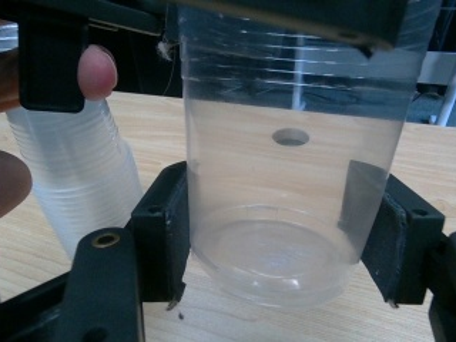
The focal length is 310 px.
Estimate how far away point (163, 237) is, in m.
0.072
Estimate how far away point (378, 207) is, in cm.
7.8
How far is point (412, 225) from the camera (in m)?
0.071
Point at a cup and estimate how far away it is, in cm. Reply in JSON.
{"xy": [274, 128], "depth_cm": 6.2}
